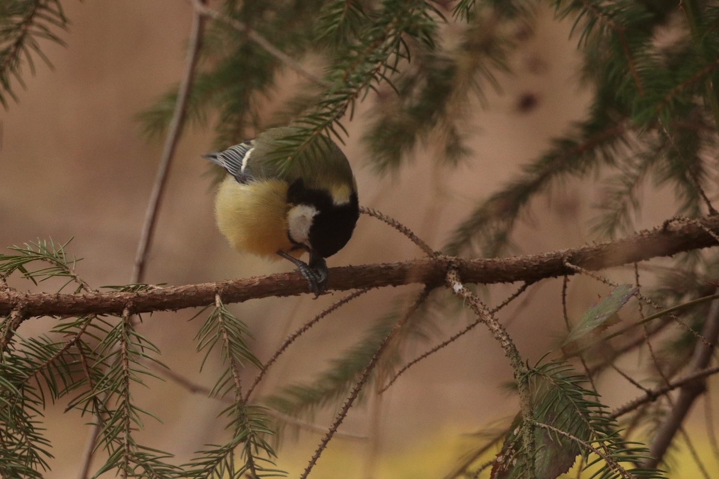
Query: Estimate the great tit seen at (287, 202)'s real width, not how big it looks in the image. No need to be exact. Reply in plain English.
Result: Width-wise, the great tit seen at (287, 202) comes in at 6 cm.
